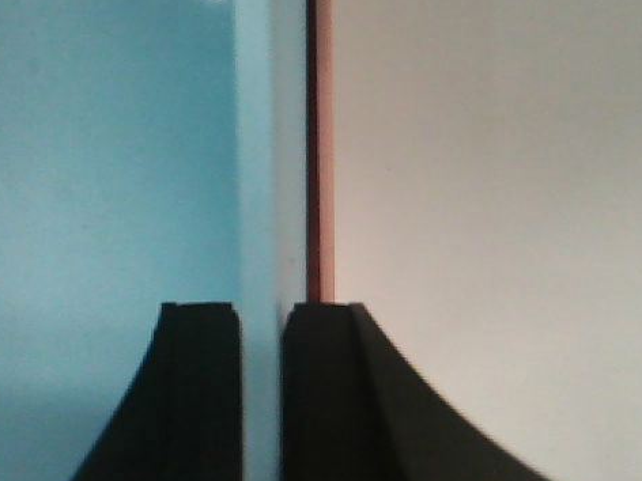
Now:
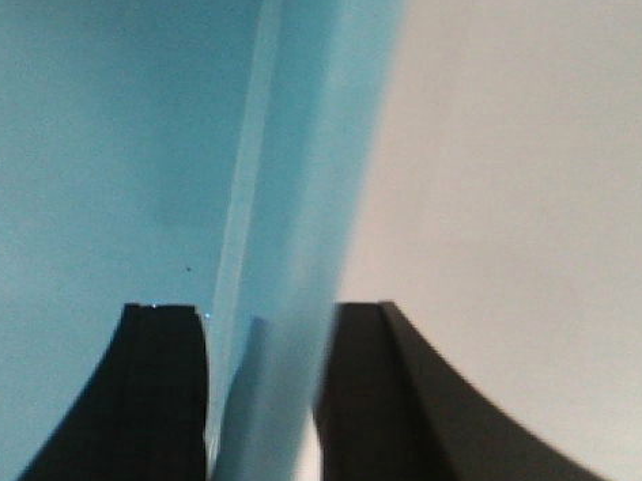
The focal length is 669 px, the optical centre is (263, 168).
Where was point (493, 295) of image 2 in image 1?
[514, 140]
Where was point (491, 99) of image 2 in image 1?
[487, 9]
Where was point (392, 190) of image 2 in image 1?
[432, 80]
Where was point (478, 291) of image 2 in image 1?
[503, 138]
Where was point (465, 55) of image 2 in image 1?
out of view
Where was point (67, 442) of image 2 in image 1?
on the gripper
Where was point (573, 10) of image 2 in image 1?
out of view
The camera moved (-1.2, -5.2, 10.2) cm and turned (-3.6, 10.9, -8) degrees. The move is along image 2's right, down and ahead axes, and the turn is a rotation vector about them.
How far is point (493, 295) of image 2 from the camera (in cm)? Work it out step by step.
In image 1: (514, 140)
Lens distortion: small
Corrected for the turn = (514, 140) rotated by (3.6, -10.9, 8) degrees = (382, 125)
Disparity in y = 125 − 295 = -170 px
Pixels from centre = 125 − 168 = -43 px
Depth = (focal length × move down − pixels from centre × move ahead) / disparity = (669 × (-5.2) − (-43) × 10.2) / (-170) = (-3478.8 − (-438.6)) / (-170) = -3040.2 / (-170) = 17.9 cm
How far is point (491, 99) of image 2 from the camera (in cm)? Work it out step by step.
In image 1: (487, 9)
Lens distortion: small
Corrected for the turn = (487, 9) rotated by (3.6, -10.9, 8) degrees = (377, -4)
Disparity in x = 377 − 491 = -114 px
Pixels from centre = 377 − 263 = 114 px
Depth = (focal length × move right − pixels from centre × move ahead) / disparity = (669 × (-1.2) − 114 × 10.2) / (-114) = (-802.8 − 1162.8) / (-114) = -1965.6 / (-114) = 17.2 cm
